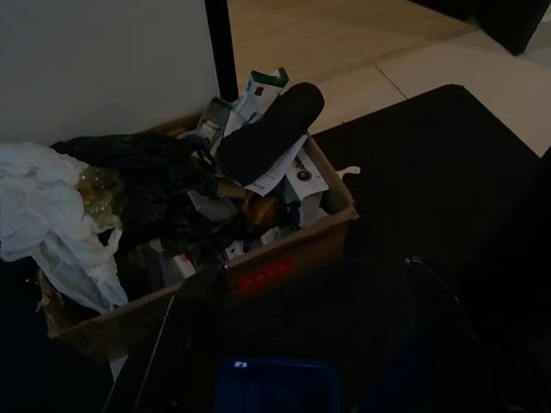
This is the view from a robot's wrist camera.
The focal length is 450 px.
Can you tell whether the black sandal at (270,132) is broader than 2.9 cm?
Yep.
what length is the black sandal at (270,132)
20.3 cm.
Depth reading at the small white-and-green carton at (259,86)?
69.6 cm.
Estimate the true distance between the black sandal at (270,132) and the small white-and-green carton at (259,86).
7.3 cm.
